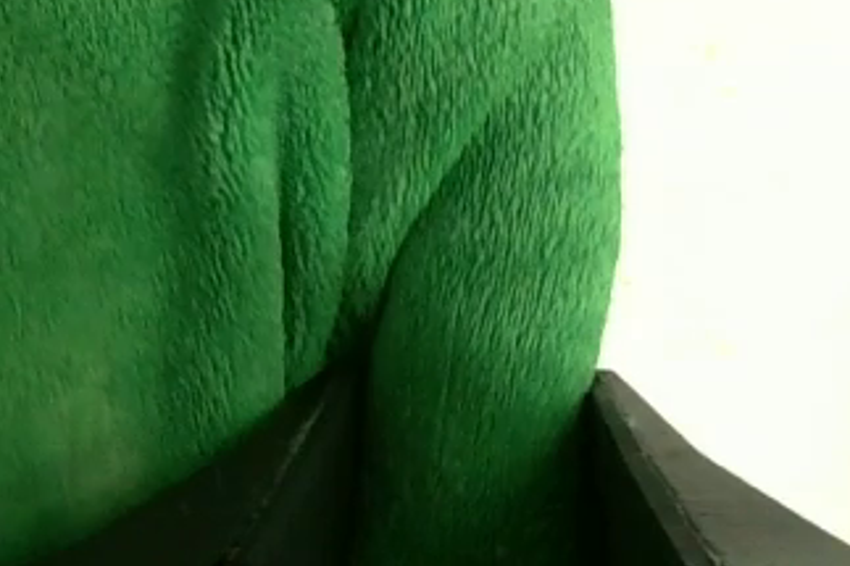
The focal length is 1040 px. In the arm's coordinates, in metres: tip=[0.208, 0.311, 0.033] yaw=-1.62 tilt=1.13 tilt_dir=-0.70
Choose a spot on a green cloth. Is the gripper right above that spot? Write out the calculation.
Green cloth: at (93, 59)
Spot straight below the gripper: (362, 380)
Gap right in the image ~ -0.051 m
Gap up in the image ~ 0.044 m
Image right, in the arm's axes = (cos(yaw), sin(yaw)) = (cos(-1.62), sin(-1.62)) = (-0.049, -0.999)
Image up, in the arm's axes = (-sin(yaw), cos(yaw)) = (0.999, -0.049)
Move = gap right * image right + gap up * image up = -0.051 * (-0.049, -0.999) + 0.044 * (0.999, -0.049) = (0.046, 0.049) m
Goal = tip + move = (0.208, 0.311) + (0.046, 0.049) = (0.254, 0.360) m
Distance to move = sqrt(0.046**2 + 0.049**2) = 0.067 m
Lined up (within 0.02 m)? 0.067 >= 0.02, so no
